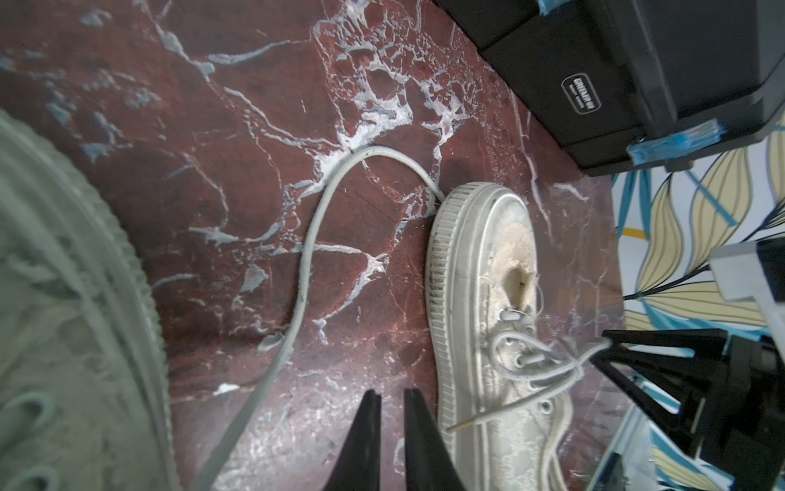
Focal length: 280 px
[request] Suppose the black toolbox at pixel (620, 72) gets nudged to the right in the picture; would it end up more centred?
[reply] no
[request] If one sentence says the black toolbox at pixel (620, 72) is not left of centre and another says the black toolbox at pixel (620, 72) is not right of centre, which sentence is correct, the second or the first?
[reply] the first
